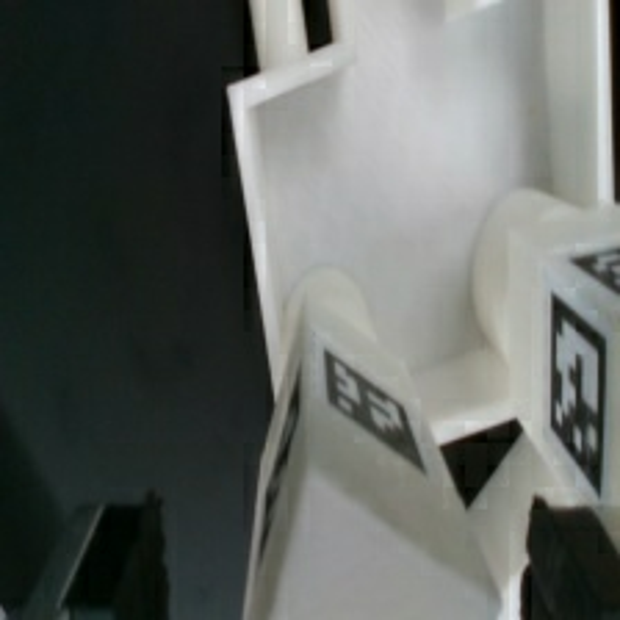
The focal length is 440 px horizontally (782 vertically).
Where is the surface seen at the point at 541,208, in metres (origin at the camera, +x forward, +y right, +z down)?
(0.131, 0.067, -0.016)

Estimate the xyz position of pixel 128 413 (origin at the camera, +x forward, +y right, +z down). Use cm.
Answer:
(16.0, -6.8, 2.2)

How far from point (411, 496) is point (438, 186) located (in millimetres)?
92

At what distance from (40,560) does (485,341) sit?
172mm

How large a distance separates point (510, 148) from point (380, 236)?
4.6 cm

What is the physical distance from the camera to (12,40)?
0.14 meters

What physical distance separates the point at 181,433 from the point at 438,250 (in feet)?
0.33

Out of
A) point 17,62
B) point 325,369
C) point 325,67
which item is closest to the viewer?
point 325,369

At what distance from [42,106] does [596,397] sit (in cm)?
16.3

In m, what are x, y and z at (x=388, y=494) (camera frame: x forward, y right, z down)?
(0.066, 0.011, 0.016)

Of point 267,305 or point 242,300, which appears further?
point 242,300

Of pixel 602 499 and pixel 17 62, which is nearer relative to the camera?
pixel 602 499

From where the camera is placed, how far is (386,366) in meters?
0.11

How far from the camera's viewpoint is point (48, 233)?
0.15 metres

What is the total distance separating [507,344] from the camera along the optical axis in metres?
0.13

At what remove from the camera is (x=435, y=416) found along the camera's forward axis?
0.14 meters

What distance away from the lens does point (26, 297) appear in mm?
152

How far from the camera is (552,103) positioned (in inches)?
5.67

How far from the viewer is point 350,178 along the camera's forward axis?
0.15 meters

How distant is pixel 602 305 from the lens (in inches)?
3.50

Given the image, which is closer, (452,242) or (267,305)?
(267,305)

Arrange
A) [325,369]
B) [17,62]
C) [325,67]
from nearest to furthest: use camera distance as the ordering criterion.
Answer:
1. [325,369]
2. [325,67]
3. [17,62]

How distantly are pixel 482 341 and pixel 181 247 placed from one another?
0.11m
